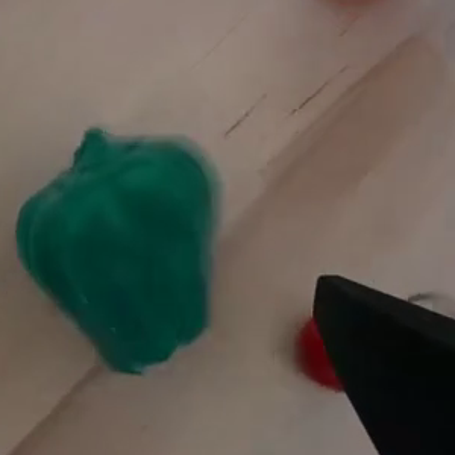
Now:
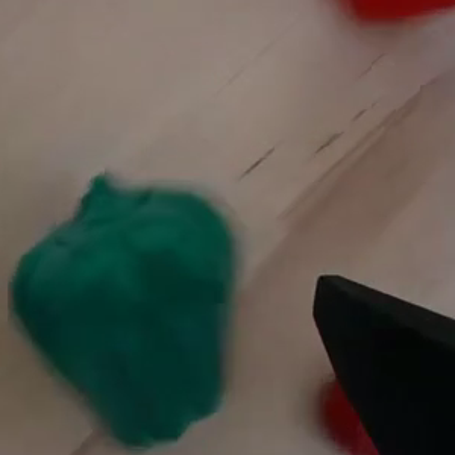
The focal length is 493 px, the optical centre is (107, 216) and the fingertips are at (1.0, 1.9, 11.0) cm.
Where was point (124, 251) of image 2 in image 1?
[115, 192]
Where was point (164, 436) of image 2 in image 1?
[154, 359]
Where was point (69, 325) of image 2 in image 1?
[67, 257]
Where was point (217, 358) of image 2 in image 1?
[200, 289]
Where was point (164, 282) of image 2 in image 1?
[151, 219]
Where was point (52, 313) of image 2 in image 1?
[52, 252]
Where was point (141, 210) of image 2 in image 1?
[131, 155]
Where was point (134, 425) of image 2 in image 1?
[127, 354]
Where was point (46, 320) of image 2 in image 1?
[47, 260]
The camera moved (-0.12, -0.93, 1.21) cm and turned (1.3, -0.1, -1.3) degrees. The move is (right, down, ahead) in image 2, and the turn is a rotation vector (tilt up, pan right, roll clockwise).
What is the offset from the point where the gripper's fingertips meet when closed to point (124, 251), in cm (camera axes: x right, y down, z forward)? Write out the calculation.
In image 1: (115, 192)
Lens distortion: small
With the camera's turn undone = (115, 192) rotated by (-1.3, 0.1, 1.3) degrees = (116, 203)
Parallax in y = 203 − 251 = -48 px
Pixels from centre = 203 − 216 = -13 px
Depth = (focal length × move down − pixels from centre × move ahead) / parallax = (493 × (-0.93) − (-13) × 1.21) / (-48) = (-458.49 − (-15.73)) / (-48) = -442.76 / (-48) = 9.2 cm
Right of the camera = (x − centre x) × depth / focal length = (124 − 107) × 9.2 / 493 = 0.3 cm
Down from the camera = (y − centre y) × depth / focal length = (251 − 216) × 9.2 / 493 = 0.7 cm
Offset = (right, down, depth) − fingertips = (0.3, 0.7, 9.2) − (1.0, 1.9, 11.0) = (-0.7, -1.2, -1.8) cm
If I closed now, would that point be between the fingertips? maybe
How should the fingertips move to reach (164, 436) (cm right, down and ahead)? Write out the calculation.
In image 1: (154, 359)
Lens distortion: small
With the camera's turn undone = (154, 359) rotated by (-1.3, 0.1, 1.3) degrees = (152, 372)
Parallax in y = 372 − 436 = -64 px
Pixels from centre = 372 − 216 = 156 px
Depth = (focal length × move down − pixels from centre × move ahead) / parallax = (493 × (-0.93) − 156 × 1.21) / (-64) = (-458.49 − 188.76) / (-64) = -647.25 / (-64) = 10.1 cm
Right of the camera = (x − centre x) × depth / focal length = (164 − 107) × 10.1 / 493 = 1.2 cm
Down from the camera = (y − centre y) × depth / focal length = (436 − 216) × 10.1 / 493 = 4.5 cm
Offset = (right, down, depth) − fingertips = (1.2, 4.5, 10.1) − (1.0, 1.9, 11.0) = (0.2, 2.6, -0.9) cm
If I closed now, would that point be between the fingertips? no
